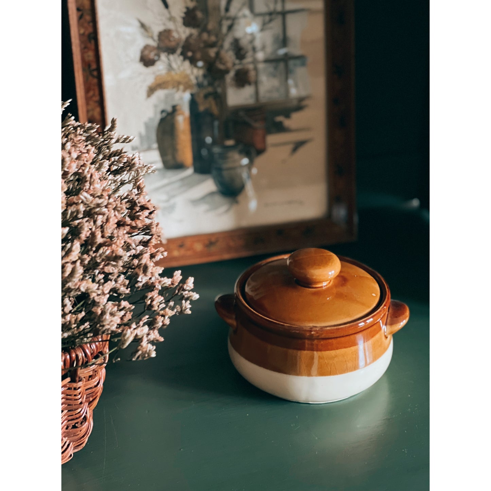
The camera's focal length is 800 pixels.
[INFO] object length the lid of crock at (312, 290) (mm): 111
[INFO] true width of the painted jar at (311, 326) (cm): 14.9
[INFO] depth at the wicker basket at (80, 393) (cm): 58.7
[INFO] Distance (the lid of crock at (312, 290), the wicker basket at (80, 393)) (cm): 20.5
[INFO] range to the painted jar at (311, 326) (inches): 24.8
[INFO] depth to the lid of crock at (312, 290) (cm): 66.1
